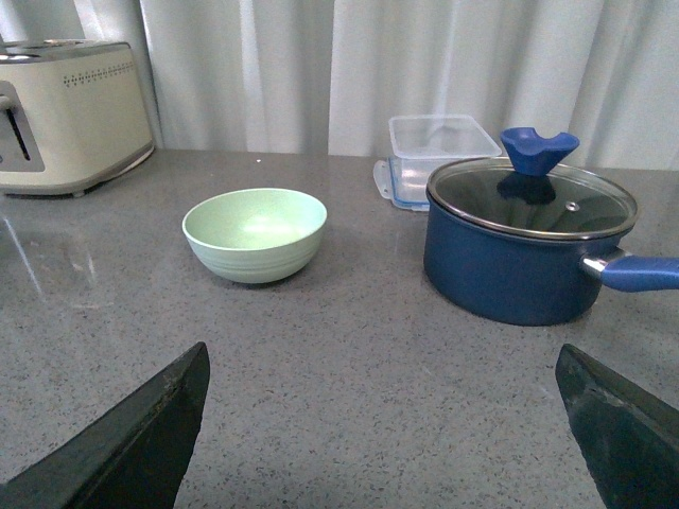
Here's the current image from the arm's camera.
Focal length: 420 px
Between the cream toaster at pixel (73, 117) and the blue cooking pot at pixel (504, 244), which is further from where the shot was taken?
cream toaster
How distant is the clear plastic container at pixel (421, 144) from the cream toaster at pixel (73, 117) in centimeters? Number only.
50.9
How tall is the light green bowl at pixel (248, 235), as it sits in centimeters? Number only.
5.3
